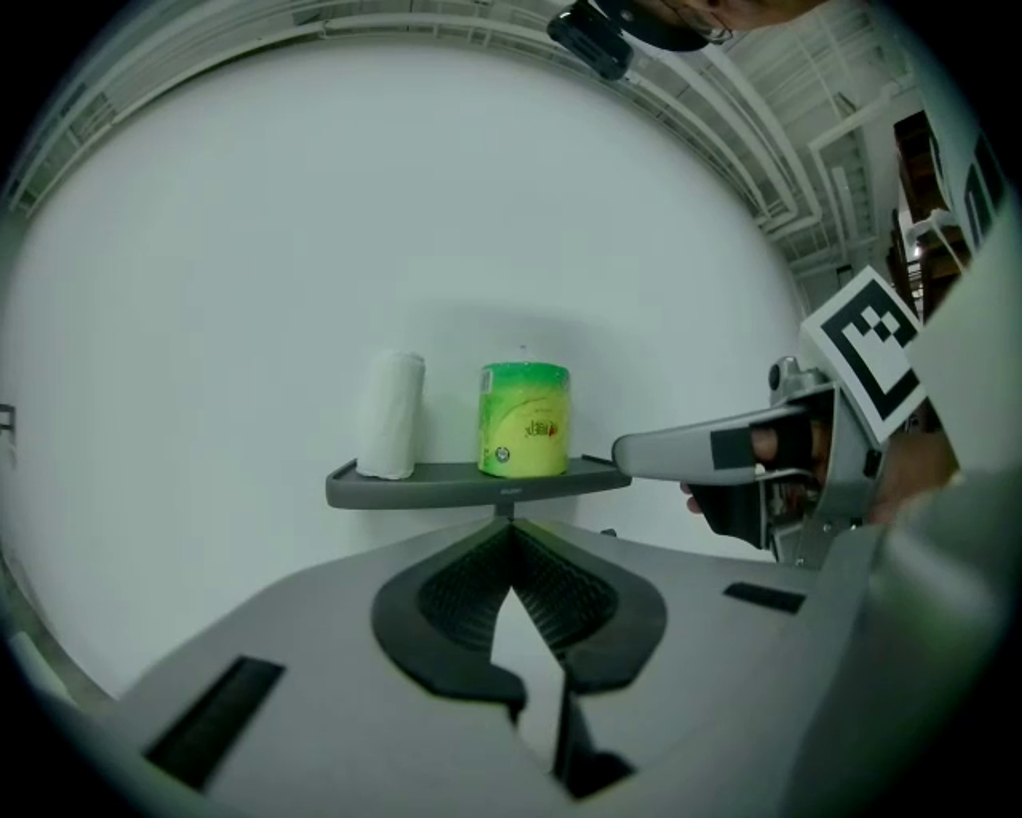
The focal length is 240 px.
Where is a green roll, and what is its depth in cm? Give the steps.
Position in the image: (522, 398)
Endpoints: (479, 419), (568, 421)
Span in the image = √((568 - 479)² + (421 - 419)²) = 89 px
Physical span ≈ 8.3 cm
Depth = focal length × physical span / span in the image = 240 × 8.3 / 89 = 22.4 cm
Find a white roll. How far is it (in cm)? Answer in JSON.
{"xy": [392, 397], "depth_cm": 18.7}
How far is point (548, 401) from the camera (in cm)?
21.0
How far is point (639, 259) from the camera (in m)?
0.384
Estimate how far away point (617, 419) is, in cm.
33.7
